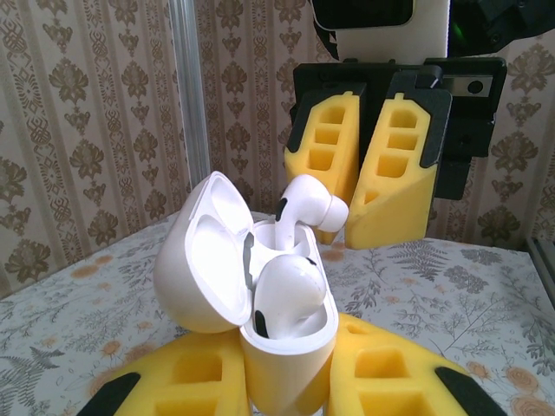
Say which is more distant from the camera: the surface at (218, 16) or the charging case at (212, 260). surface at (218, 16)
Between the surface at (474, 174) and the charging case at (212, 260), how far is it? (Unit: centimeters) 66.2
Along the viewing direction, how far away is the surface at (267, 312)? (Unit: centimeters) 7.5
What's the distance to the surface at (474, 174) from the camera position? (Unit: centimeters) 61.7
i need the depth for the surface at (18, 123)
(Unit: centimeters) 50.9
